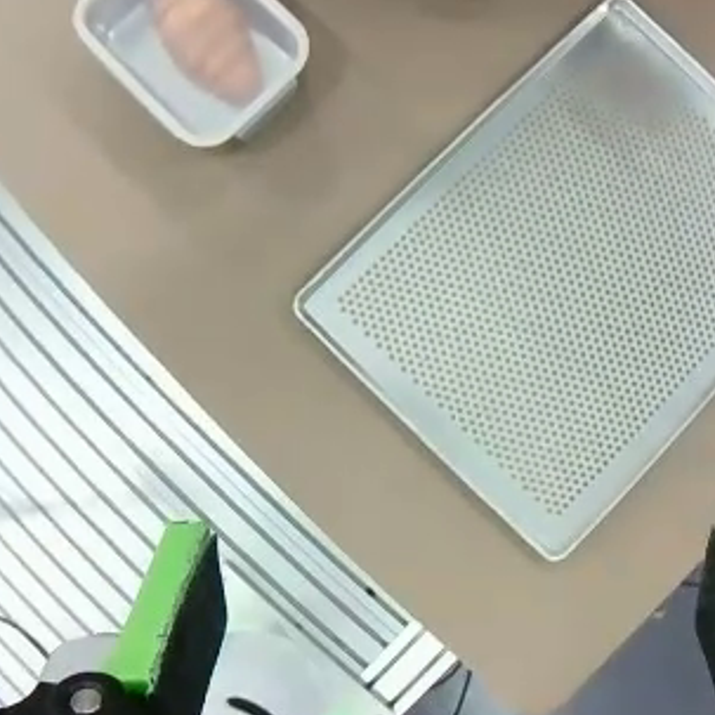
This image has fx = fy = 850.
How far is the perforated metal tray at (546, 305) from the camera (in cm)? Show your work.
Real size ≈ 30.6 cm
Edges: (451, 144), (706, 399)
Size in the image = √((706 - 451)² + (399 - 144)²) = 361 px
Distance from the camera = focal length × real size / size in the image = 850 × 30.6 / 361 = 72.0 cm
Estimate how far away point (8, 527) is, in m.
0.784
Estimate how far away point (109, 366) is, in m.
0.808
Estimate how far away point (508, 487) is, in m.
0.687
